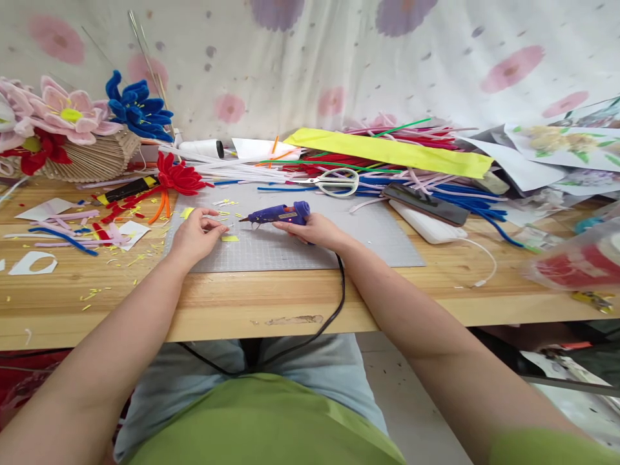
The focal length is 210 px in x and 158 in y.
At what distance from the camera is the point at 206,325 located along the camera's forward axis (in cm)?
25.0

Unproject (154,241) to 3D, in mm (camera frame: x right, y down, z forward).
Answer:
(-271, 20, 305)

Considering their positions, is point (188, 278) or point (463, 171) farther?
point (463, 171)

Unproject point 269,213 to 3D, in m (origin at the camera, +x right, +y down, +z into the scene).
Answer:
(-0.065, -0.041, 0.326)

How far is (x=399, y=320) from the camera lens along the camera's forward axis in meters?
0.285

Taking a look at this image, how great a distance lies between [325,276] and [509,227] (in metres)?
0.457

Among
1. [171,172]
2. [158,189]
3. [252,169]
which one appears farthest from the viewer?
[252,169]

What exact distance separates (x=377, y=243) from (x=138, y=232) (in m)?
0.446

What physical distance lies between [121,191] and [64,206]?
0.379ft

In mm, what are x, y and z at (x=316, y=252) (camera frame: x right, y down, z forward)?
(7, 46, 375)

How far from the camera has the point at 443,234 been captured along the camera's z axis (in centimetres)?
46.0

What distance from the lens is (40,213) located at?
0.880ft

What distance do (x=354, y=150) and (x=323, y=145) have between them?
0.076 metres

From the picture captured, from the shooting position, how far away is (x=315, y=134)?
0.537 meters

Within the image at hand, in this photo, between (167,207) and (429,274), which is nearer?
(167,207)

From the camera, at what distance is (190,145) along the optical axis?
427 millimetres

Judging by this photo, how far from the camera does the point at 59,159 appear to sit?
24.5 centimetres

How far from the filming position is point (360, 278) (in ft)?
1.043

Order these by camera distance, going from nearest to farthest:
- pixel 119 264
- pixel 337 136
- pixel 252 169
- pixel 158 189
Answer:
pixel 119 264
pixel 158 189
pixel 252 169
pixel 337 136

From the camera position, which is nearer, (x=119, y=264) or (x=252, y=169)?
(x=119, y=264)

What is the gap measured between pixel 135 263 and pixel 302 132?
21.55 inches

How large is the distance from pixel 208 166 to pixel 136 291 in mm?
390

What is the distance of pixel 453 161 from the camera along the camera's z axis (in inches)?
19.96
